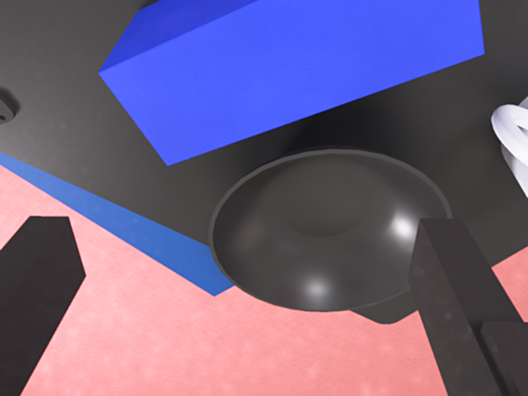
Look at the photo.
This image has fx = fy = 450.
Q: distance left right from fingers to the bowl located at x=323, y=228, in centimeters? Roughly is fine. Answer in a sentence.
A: To be in line with the bowl located at x=323, y=228, the fingertips should slide 5 centimeters to the right.
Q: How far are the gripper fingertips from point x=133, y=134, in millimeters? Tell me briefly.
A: The distance from the fingertips to point x=133, y=134 is 202 millimeters.
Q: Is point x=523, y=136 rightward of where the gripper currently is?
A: yes
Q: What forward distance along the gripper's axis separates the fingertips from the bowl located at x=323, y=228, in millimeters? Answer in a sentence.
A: Counting only the direction the gripper points, the bowl located at x=323, y=228 is ahead of the jaw tips by 189 millimeters.
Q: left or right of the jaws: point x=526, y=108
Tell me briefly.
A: Point x=526, y=108 is positioned to the gripper's right.
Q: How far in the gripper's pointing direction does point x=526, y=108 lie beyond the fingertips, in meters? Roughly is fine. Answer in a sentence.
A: The forward offset of point x=526, y=108 from the gripper's fingertips along the gripper's axis is 0.17 meters.
